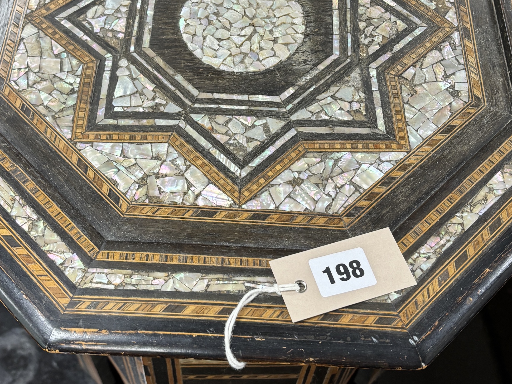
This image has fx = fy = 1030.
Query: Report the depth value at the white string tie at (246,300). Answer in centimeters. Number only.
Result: 56.0
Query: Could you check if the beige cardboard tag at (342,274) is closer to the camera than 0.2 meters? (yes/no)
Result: no
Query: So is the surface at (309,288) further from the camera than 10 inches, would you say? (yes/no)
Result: yes
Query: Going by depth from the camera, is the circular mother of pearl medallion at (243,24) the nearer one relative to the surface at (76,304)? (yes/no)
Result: no
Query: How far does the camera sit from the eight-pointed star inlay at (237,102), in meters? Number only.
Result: 0.643
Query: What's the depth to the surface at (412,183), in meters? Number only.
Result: 0.611
